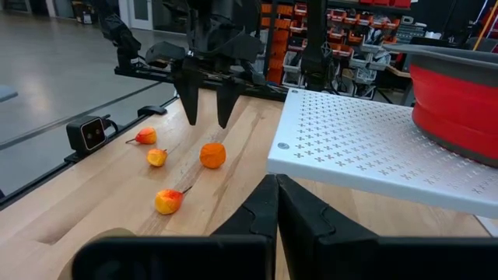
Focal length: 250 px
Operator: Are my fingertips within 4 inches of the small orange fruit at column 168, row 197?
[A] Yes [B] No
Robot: B
